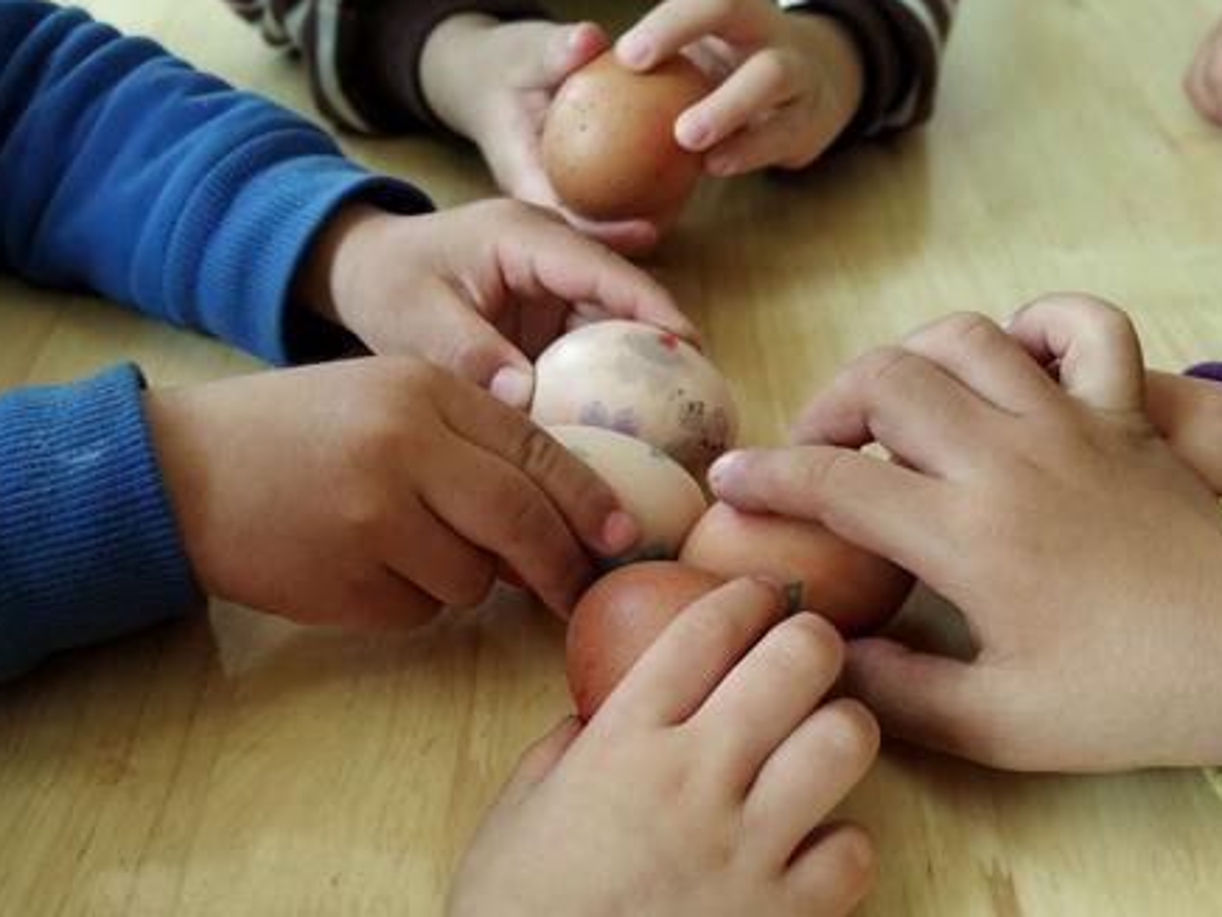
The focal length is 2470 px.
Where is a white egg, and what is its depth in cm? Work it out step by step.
Pixel: (637, 391)
Opposite edges: (539, 360), (732, 422)
Size in pixels = sqrt((732 - 539)**2 + (422 - 360)**2) = 203 px
Physical size ~ 5.1 cm
Distance from the camera = focal length * physical size / size in pixels = 2470 * 5.1 / 203 = 62.1 cm
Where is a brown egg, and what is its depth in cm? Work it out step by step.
Pixel: (800, 565)
Opposite edges: (690, 528), (901, 601)
Size in pixels = sqrt((901 - 690)**2 + (601 - 528)**2) = 223 px
Physical size ~ 5.1 cm
Distance from the camera = focal length * physical size / size in pixels = 2470 * 5.1 / 223 = 56.5 cm
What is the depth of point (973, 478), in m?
0.55
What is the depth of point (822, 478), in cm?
55.6
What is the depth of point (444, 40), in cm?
80.1
